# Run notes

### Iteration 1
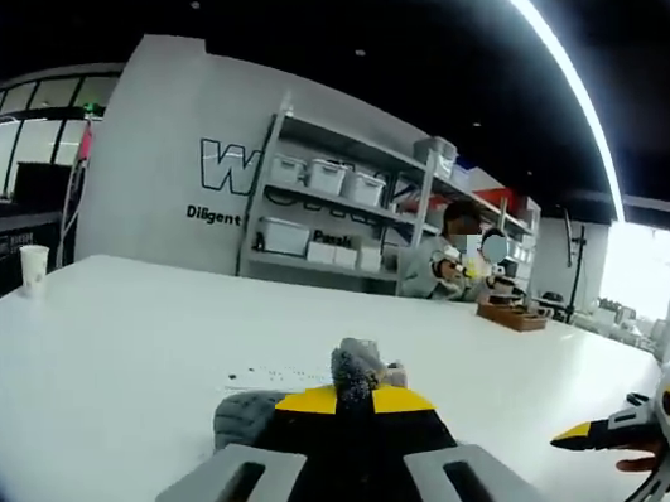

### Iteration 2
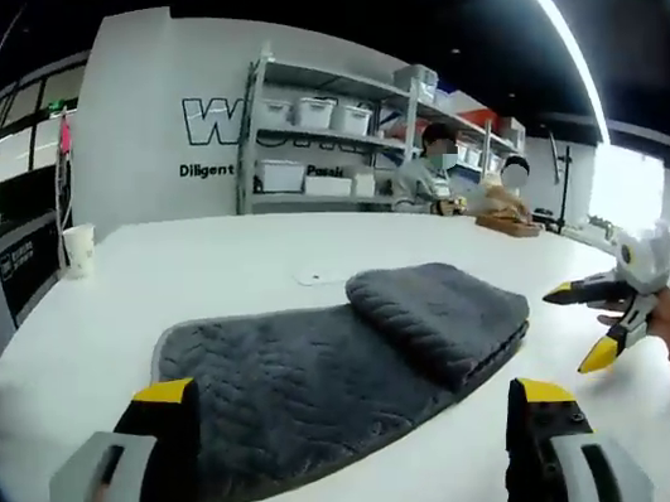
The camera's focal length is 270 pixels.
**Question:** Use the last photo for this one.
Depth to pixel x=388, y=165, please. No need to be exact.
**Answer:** About 10 feet.


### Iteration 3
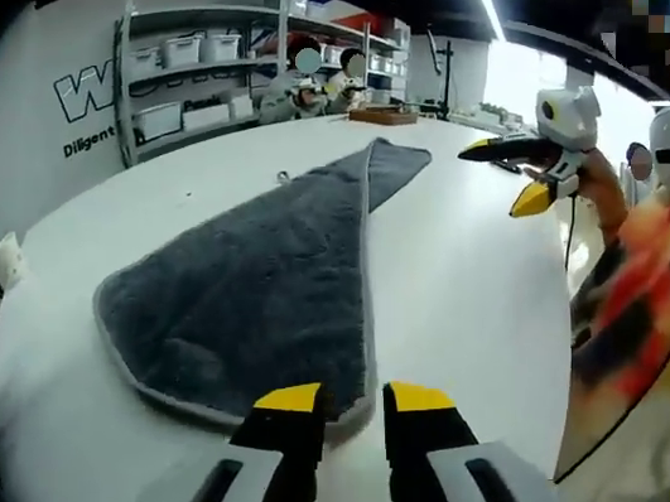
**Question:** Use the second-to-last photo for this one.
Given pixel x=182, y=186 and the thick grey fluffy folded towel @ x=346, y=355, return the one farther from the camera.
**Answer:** Pixel x=182, y=186.

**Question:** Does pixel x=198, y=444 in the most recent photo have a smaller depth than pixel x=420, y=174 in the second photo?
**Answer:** Yes.


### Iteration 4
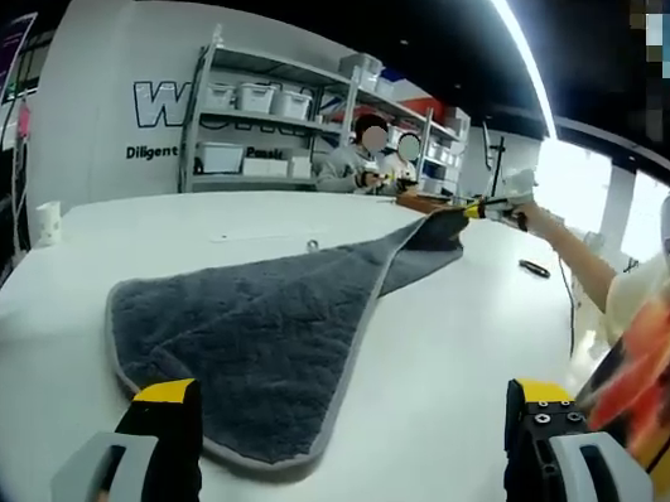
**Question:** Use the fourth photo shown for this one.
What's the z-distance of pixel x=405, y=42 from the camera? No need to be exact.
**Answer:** About 9 feet.

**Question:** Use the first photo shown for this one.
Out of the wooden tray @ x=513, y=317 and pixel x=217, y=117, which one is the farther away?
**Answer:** Pixel x=217, y=117.

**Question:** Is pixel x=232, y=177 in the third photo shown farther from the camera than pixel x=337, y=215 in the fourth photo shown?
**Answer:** No.

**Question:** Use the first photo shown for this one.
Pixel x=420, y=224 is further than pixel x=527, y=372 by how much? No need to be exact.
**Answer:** About 7 feet.

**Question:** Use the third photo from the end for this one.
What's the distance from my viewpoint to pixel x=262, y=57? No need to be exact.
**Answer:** About 5 feet.

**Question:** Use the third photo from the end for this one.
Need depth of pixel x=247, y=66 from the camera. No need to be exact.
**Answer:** About 7 feet.

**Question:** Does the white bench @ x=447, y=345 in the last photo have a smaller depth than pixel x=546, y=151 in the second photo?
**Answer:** Yes.

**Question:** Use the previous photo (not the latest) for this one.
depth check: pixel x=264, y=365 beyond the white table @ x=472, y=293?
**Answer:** No.

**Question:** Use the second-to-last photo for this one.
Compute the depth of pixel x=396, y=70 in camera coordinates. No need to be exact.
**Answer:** About 12 feet.

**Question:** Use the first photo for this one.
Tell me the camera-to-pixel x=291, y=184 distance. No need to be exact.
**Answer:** About 7 feet.

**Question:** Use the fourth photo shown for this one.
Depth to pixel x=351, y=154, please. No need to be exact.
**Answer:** About 6 feet.

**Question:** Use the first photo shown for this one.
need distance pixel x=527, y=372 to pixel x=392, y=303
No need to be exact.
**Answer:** About 2 feet.

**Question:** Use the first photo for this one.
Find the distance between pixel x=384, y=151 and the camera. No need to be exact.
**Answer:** About 8 feet.

